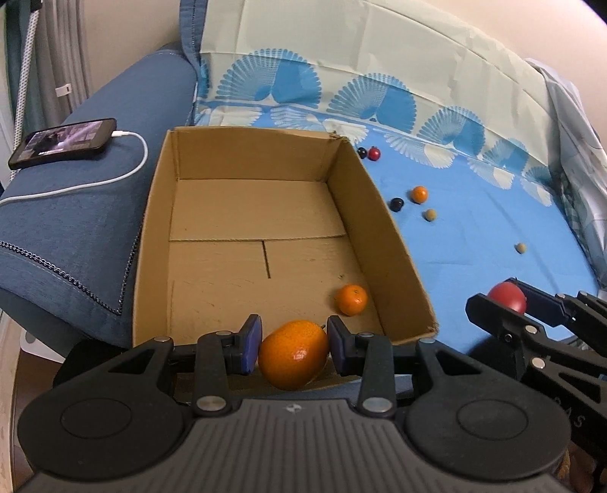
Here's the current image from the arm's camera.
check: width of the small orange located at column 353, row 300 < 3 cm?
No
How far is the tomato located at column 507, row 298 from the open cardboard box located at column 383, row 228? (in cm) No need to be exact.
22 cm
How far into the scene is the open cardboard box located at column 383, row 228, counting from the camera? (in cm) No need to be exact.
35 cm
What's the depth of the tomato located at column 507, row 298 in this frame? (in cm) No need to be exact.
13 cm
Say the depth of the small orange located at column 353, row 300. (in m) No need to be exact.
0.34 m
